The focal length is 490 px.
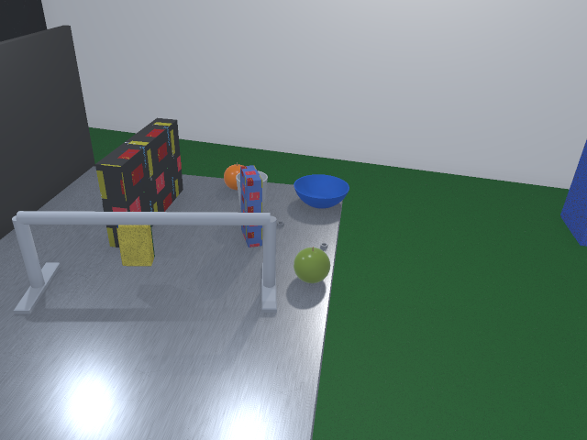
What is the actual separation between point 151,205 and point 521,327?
1675 millimetres

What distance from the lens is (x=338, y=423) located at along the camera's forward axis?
5.468 ft

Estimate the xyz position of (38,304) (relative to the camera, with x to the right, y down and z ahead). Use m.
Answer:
(-0.505, 0.168, 0.975)

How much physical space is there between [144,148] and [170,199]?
0.220m

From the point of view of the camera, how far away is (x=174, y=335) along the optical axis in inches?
35.90

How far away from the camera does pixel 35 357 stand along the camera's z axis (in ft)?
2.806

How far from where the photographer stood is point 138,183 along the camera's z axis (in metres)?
1.146

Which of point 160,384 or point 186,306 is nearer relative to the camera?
point 160,384

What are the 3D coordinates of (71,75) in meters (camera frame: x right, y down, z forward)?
(-0.627, -0.409, 1.396)

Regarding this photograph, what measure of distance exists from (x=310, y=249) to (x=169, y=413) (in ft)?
1.427

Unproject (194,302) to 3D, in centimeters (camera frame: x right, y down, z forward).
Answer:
(-20.0, 16.6, 99.8)

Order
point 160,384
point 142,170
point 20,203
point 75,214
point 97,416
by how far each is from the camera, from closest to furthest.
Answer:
point 97,416 < point 160,384 < point 75,214 < point 142,170 < point 20,203

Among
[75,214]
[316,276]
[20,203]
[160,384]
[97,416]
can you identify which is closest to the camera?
[97,416]

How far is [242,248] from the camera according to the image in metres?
1.175

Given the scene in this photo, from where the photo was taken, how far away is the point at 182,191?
1.429 m

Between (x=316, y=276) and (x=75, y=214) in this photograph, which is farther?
(x=316, y=276)

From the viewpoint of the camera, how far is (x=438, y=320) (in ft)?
7.020

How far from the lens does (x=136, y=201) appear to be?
114.3cm

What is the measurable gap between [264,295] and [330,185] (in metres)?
0.522

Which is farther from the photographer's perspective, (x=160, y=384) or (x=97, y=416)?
(x=160, y=384)

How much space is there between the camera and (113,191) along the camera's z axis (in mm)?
1085

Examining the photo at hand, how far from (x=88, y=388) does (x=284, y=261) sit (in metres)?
0.490

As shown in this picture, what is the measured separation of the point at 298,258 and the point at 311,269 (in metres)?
0.039
